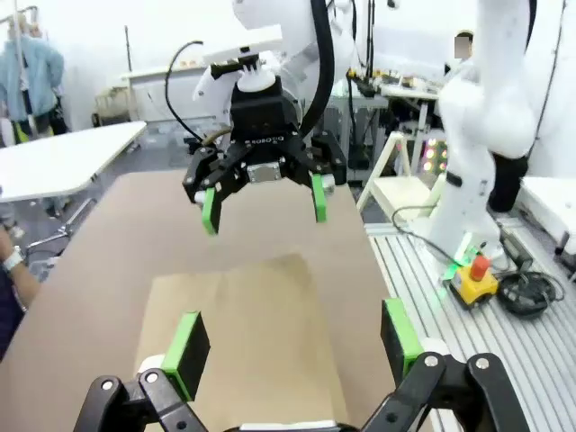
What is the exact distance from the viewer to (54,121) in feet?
7.408

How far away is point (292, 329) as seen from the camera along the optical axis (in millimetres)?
311

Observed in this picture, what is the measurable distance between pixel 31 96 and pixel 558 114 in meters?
3.917

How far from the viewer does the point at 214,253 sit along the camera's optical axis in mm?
548

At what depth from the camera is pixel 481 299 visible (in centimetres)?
59.5

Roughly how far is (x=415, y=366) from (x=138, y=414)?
10.3 centimetres

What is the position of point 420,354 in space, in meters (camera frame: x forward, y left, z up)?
(0.108, -0.049, -0.049)

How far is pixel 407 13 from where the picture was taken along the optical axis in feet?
6.945

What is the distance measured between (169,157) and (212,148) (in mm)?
3008

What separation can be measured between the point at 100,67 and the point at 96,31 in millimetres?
471

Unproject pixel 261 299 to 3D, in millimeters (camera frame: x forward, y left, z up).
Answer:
(347, 30, -85)

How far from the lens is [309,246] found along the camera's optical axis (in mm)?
565

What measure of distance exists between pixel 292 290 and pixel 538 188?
0.928 meters

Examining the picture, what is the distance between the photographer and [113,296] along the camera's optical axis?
1.483 feet

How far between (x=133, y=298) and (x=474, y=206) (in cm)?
68.2

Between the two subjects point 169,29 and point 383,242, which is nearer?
point 383,242

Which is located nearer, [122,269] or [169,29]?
[122,269]

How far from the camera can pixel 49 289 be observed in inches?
17.71

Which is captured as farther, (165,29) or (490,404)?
(165,29)

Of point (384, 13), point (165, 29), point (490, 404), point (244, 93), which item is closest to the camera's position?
point (490, 404)

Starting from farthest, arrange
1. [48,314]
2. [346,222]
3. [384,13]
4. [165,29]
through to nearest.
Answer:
[165,29] > [384,13] > [346,222] > [48,314]

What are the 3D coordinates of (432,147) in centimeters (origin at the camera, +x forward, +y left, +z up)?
(239.6, -114.2, 59.0)

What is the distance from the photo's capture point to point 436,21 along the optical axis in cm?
214.2
